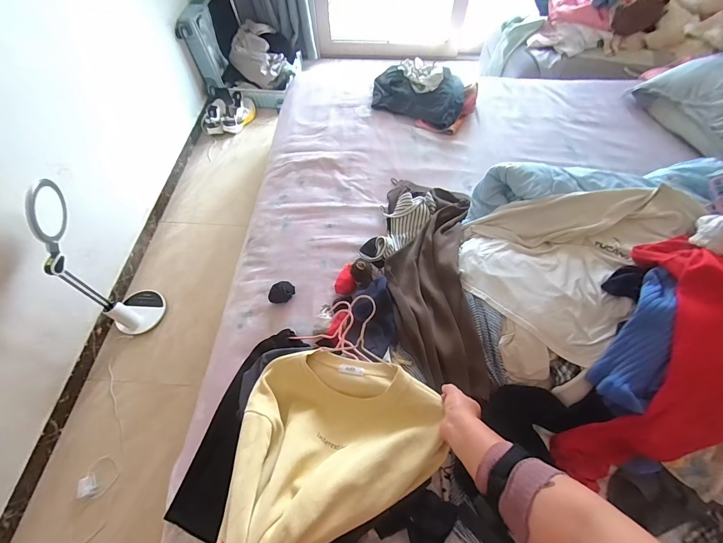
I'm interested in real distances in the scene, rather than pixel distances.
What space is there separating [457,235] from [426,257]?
10.8 centimetres

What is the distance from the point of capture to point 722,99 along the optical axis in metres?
1.23

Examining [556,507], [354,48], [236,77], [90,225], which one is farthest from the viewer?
[354,48]

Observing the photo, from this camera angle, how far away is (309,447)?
59.1 cm

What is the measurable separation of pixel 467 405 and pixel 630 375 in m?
0.33

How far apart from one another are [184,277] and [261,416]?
1039mm

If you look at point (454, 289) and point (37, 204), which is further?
point (37, 204)

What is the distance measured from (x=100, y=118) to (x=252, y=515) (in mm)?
1508

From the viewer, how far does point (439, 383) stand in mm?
736

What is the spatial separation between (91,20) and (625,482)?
211.5 centimetres

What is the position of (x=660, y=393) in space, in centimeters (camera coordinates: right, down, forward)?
(55.5, 22.5, 61.6)

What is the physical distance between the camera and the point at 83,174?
3.947ft

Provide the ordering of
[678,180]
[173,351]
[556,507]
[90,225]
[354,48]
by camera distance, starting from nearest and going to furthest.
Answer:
1. [556,507]
2. [678,180]
3. [90,225]
4. [173,351]
5. [354,48]

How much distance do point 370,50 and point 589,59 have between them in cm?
131.7

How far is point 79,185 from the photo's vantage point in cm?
119.2

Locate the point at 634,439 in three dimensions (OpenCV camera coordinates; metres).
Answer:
(0.516, 0.316, 0.629)

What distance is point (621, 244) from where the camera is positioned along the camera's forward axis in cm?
75.5

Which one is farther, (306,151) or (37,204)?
(306,151)

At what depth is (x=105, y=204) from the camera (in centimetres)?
130.0

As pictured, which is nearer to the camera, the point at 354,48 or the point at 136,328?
the point at 136,328

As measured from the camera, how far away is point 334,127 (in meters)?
1.28

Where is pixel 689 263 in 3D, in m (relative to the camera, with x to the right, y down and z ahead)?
(0.633, -0.015, 0.642)

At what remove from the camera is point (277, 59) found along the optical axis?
1920 mm
